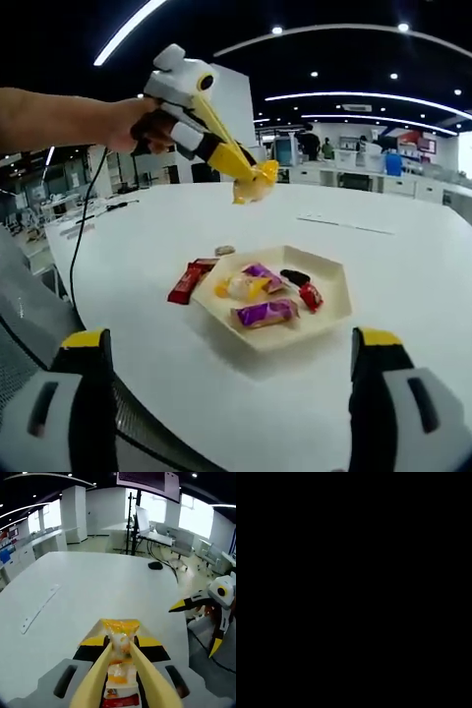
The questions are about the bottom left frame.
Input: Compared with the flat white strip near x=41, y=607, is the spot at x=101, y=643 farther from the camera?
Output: No
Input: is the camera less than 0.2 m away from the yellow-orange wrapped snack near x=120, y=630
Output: Yes
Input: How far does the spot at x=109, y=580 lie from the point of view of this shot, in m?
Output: 0.498 m
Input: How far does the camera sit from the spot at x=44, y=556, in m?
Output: 0.827 m
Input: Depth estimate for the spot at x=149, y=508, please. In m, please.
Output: 3.085 m
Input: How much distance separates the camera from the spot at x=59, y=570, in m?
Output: 0.581 m
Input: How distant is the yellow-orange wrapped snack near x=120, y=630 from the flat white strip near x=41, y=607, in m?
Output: 0.416 m
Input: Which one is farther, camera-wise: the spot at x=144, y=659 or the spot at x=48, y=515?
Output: The spot at x=48, y=515
